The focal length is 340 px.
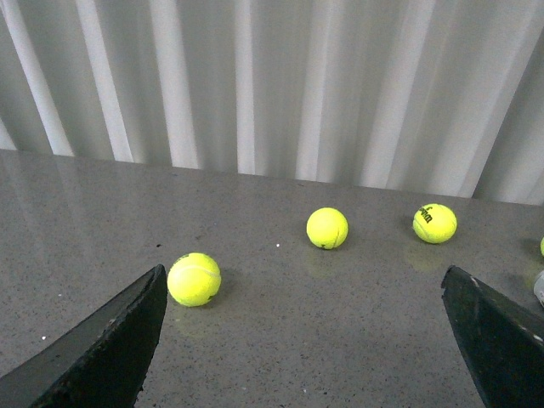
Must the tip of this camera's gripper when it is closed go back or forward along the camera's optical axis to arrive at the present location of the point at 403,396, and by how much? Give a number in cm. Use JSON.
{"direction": "forward", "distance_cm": 25.1}

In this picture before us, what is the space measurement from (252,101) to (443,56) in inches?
14.28

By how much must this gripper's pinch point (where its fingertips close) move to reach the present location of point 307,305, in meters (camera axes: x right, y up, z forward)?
(0.039, -0.107, 0.351)

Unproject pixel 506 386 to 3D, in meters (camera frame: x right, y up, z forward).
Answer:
(0.054, -0.041, 0.077)

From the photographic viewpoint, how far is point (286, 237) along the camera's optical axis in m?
0.583

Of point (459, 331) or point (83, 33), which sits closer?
point (459, 331)

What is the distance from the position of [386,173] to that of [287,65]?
0.307 m

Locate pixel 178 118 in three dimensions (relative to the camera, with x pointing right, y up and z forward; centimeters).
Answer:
(-20.0, 19.5, 73.0)

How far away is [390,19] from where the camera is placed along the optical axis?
0.583 meters

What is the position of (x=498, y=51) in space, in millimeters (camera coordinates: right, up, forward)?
(391, 272, 579)

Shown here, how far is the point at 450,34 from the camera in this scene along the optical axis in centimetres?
58.6

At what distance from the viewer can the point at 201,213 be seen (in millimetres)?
633

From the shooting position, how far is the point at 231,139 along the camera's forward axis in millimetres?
747

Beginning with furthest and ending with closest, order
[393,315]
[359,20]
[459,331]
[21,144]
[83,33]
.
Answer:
[21,144]
[83,33]
[359,20]
[393,315]
[459,331]

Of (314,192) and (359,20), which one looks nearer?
(359,20)

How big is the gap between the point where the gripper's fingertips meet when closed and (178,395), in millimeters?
311

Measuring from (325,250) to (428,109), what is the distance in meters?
0.355

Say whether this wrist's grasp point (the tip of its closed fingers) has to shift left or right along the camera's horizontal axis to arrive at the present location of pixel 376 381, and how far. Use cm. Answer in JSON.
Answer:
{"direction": "right", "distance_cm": 10.5}

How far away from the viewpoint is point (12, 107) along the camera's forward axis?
31.67 inches

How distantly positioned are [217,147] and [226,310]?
42.9cm

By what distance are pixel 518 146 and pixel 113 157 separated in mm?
893

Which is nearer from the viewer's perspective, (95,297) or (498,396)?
(498,396)

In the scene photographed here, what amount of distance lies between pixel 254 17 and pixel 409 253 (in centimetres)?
49.1

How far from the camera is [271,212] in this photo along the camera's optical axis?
0.649 m

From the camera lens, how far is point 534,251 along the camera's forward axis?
1.915 feet

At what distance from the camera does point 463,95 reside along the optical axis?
635 millimetres

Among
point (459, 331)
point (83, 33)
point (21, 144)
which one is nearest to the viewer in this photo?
point (459, 331)
